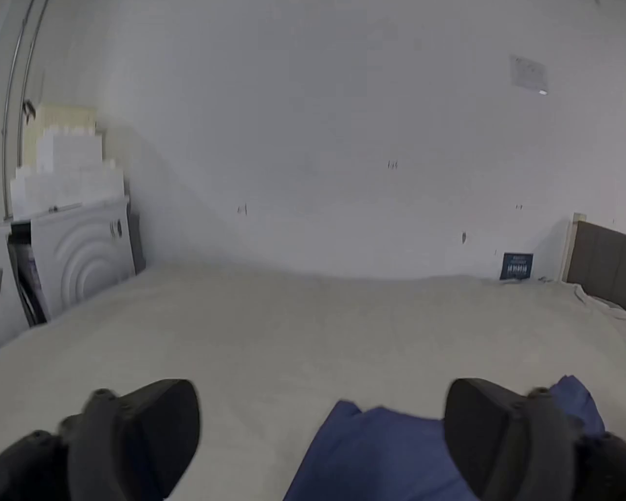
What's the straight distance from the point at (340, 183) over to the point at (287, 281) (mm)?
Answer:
Close to 457 millimeters.
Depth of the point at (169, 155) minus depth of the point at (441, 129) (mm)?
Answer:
201 millimeters, approximately.
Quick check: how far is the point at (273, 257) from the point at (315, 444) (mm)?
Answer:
Approximately 941 millimeters.
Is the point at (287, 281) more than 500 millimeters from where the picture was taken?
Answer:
yes
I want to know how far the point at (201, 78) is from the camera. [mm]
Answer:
The camera is 1075 millimeters from the point at (201, 78).
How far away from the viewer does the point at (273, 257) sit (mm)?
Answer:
The point at (273, 257) sits about 1251 millimeters away.
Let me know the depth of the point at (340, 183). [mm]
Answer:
Estimated at 1124 millimeters.
